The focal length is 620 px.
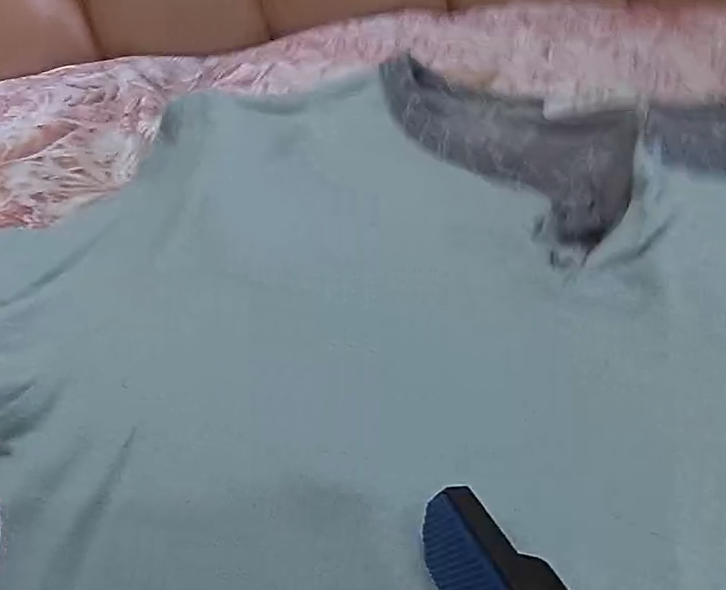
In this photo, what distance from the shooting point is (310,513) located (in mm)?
129

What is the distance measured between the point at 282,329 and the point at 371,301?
0.03 metres

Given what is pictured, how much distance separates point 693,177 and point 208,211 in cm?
16.4

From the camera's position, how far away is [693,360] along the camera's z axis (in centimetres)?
14.1

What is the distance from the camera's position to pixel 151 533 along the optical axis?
5.06 inches

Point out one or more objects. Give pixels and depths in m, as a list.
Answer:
- shirt [369,333]: 0.161 m
- bed [19,130]: 0.318 m

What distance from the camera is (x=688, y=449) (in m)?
0.13

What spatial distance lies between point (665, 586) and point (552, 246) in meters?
0.10

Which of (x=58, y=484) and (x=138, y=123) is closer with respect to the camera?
(x=58, y=484)

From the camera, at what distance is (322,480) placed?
134mm

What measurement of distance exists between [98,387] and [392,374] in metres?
0.08

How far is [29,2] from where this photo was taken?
37.9 centimetres

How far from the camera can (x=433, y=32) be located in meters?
0.32

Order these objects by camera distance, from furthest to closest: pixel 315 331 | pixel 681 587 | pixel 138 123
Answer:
pixel 138 123
pixel 315 331
pixel 681 587

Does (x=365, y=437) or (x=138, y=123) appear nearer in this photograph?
(x=365, y=437)

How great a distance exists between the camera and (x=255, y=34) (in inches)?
15.97

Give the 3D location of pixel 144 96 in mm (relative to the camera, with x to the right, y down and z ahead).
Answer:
(-124, -118, 333)

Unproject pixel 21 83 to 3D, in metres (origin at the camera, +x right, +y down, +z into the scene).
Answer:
(-0.236, -0.156, 0.373)
